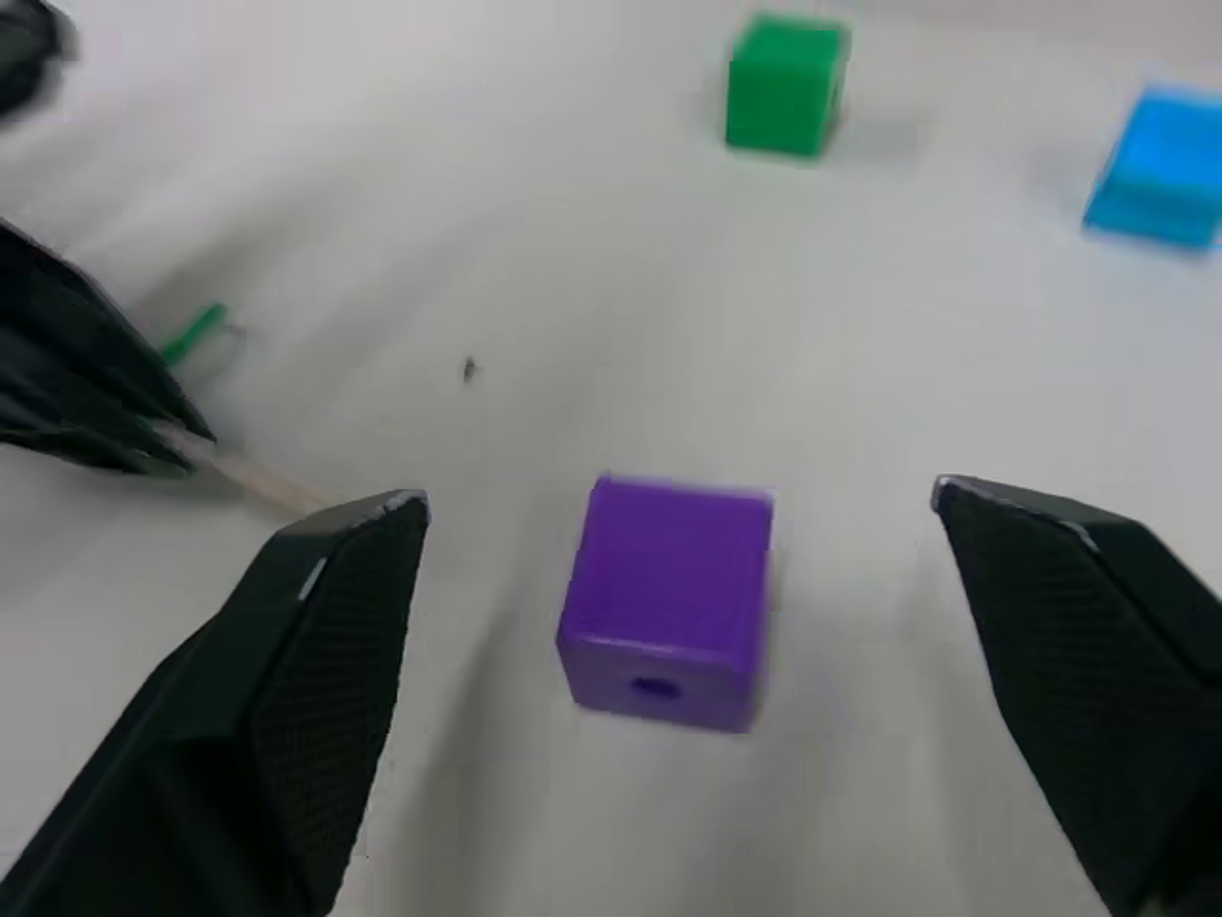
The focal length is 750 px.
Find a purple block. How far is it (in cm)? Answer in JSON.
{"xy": [665, 598], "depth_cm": 10.4}
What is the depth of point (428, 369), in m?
0.174
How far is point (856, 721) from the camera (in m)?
0.115
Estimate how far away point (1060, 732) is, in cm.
7.5
